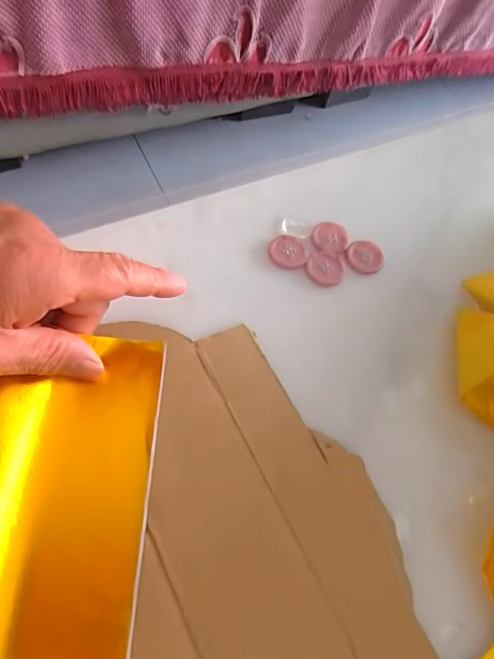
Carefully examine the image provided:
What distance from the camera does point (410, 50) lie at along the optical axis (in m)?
0.900

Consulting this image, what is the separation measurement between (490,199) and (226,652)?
1.374ft

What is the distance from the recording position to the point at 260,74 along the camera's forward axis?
0.768 m

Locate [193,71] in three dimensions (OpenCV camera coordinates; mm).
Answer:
(-86, -408, 729)

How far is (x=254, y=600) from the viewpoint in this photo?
214 millimetres

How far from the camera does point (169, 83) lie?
73.6 cm

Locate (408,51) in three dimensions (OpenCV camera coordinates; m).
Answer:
(0.307, -0.534, 0.901)

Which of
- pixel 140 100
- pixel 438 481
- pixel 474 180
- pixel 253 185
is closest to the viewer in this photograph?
pixel 438 481

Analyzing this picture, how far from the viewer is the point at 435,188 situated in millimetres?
416

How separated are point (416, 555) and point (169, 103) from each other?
0.756 meters

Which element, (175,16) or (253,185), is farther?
(175,16)

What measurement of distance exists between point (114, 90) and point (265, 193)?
50.5cm

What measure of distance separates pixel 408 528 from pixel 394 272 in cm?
15.5

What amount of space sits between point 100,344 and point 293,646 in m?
0.168

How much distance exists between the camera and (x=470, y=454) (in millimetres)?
258

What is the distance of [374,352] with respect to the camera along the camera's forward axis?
278mm

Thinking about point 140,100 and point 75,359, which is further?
point 140,100

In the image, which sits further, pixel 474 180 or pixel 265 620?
pixel 474 180

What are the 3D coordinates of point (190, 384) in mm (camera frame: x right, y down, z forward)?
(-31, 29, 249)

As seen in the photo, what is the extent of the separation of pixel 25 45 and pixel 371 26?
1.854 ft

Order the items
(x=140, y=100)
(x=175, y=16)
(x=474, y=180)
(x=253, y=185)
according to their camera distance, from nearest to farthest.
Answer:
1. (x=253, y=185)
2. (x=474, y=180)
3. (x=175, y=16)
4. (x=140, y=100)

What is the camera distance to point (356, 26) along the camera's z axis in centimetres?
78.6

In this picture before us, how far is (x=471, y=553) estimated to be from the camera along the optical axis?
0.231 m
